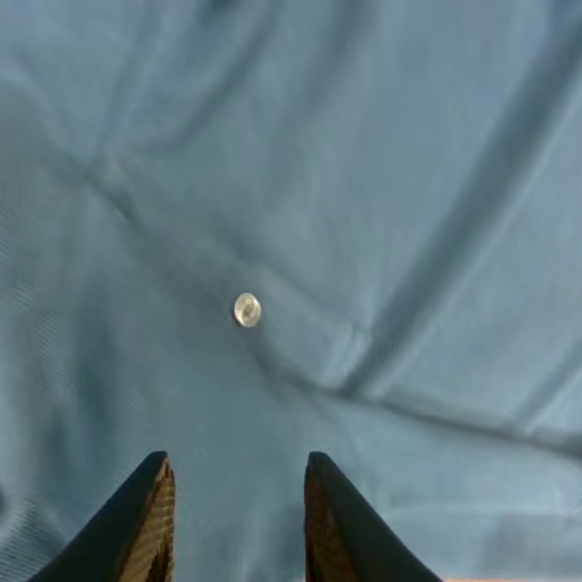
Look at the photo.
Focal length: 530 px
(1) Give the horizontal offset in the image from the fingertips to the garment at x=442, y=170.
Solution: 3.6 in right
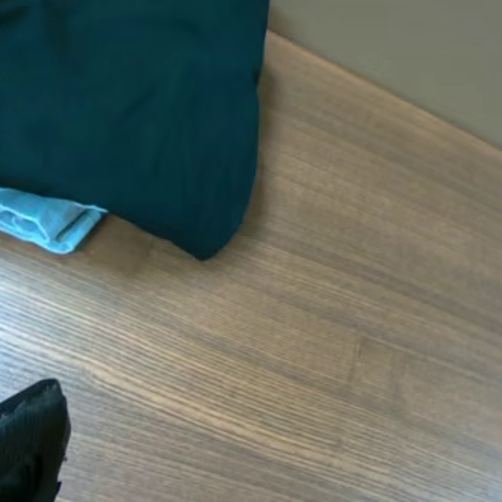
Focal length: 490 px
(2) Give the horizontal offset in the image from the fingertips to the blue fabric at x=52, y=223.
Solution: 5.5 in left
